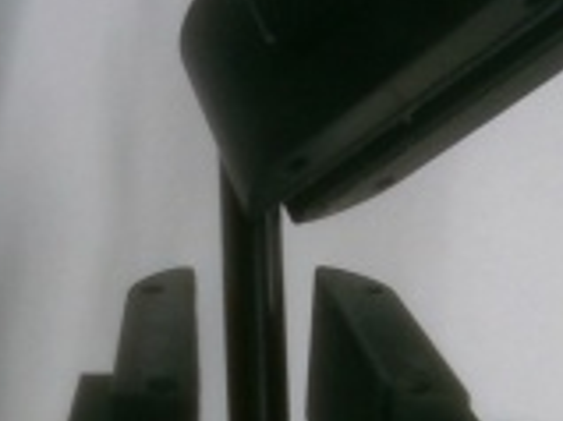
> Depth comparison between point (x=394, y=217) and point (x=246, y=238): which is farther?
point (x=394, y=217)
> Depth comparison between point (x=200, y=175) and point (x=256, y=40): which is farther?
point (x=200, y=175)
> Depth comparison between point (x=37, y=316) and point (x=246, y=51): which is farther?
point (x=37, y=316)
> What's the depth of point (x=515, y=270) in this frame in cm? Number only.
28.4
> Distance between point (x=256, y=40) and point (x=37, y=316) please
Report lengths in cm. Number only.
7.0
